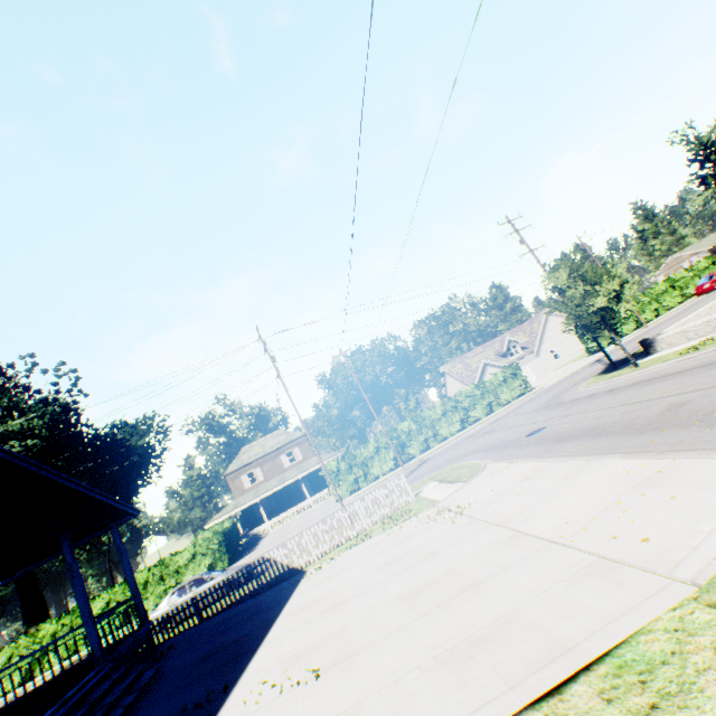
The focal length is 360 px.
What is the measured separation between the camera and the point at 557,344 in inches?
1938

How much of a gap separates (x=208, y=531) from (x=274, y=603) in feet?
78.7

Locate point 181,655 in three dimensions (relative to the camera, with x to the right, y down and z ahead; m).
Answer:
(-4.72, 7.95, 9.59)

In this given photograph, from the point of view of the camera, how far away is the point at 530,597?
17.7 ft

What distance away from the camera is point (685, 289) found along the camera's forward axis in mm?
43281

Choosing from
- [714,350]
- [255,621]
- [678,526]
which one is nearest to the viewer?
[678,526]

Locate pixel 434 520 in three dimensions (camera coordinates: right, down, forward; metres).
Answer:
(2.52, 5.35, 11.76)

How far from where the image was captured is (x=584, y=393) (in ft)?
65.4

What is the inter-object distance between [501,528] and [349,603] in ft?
13.0

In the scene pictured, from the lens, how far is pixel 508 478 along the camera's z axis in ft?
39.4

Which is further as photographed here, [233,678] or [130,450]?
[130,450]

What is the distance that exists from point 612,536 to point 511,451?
1004 cm

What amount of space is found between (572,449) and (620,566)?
705 cm

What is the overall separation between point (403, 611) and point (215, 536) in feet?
92.4

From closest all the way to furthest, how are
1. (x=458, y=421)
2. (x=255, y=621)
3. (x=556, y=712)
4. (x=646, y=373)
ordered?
1. (x=556, y=712)
2. (x=255, y=621)
3. (x=646, y=373)
4. (x=458, y=421)

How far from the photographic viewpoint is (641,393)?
44.9 feet

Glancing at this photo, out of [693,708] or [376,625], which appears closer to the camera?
[693,708]

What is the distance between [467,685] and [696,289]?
1942 inches

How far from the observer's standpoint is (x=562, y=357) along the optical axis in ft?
160

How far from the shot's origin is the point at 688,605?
405 centimetres

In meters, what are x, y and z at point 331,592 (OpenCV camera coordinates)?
(-0.69, 6.11, 9.34)

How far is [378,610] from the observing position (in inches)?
282

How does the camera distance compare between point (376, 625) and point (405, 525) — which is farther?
point (405, 525)
